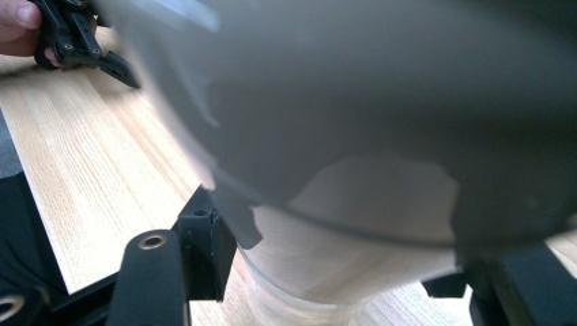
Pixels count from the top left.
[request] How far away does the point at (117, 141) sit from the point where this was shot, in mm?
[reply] 257
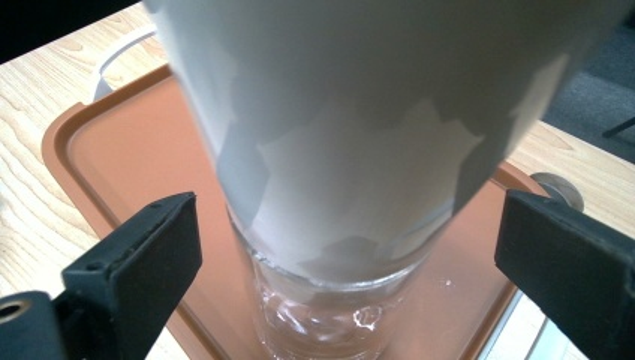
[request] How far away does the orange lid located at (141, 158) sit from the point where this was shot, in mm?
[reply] 192
